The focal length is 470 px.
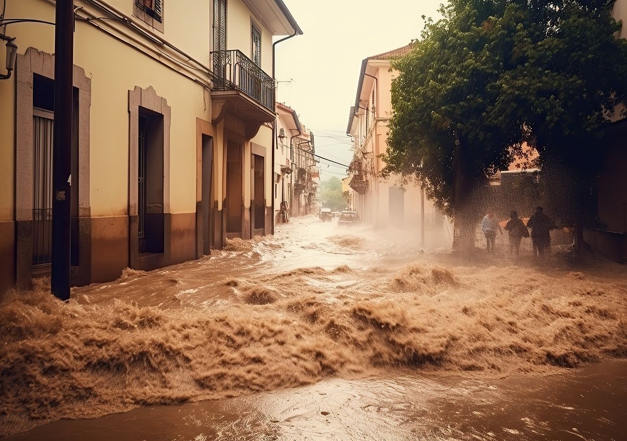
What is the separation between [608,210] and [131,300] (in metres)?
12.7

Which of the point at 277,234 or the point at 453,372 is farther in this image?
the point at 277,234

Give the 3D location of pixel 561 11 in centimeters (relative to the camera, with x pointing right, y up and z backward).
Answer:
(649, 546, -1231)

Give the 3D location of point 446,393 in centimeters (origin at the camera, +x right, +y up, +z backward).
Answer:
(131, -170, -464)

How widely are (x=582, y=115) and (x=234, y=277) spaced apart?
30.4 ft

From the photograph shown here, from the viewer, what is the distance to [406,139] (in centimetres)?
1483

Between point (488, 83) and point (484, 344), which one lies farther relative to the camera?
point (488, 83)

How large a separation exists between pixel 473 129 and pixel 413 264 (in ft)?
14.5

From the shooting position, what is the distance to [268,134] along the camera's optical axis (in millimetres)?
20016

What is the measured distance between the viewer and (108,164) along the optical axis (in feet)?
28.4

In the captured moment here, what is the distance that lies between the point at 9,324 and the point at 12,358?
39.8 inches

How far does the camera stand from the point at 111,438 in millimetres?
3576

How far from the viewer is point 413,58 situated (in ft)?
47.4

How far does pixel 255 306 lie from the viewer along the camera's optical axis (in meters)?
7.45

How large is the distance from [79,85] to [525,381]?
7.84 m

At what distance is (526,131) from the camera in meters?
13.4

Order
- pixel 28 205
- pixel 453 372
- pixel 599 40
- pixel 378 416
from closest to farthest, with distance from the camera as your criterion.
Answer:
pixel 378 416 → pixel 453 372 → pixel 28 205 → pixel 599 40

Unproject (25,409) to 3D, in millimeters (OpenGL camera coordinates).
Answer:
(-2423, -1591, -3957)

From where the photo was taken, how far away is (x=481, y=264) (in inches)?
524

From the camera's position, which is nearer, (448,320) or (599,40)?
(448,320)

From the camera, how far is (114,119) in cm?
884

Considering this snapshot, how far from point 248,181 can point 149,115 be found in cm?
668

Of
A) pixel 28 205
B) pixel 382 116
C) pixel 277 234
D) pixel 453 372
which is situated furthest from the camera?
pixel 382 116
